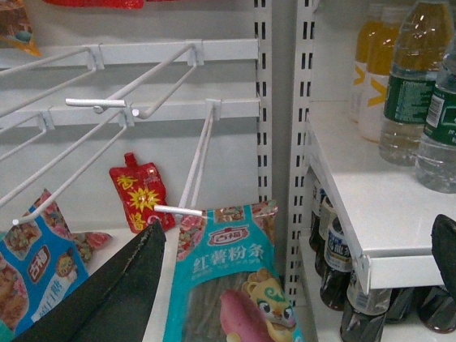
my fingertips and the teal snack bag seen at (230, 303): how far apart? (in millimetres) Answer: 415mm
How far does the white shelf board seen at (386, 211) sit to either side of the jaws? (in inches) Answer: 4.7in right
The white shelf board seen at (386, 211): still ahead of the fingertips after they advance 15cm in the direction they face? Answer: Yep
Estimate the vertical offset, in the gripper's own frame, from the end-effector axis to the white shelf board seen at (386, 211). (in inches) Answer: 6.0in down
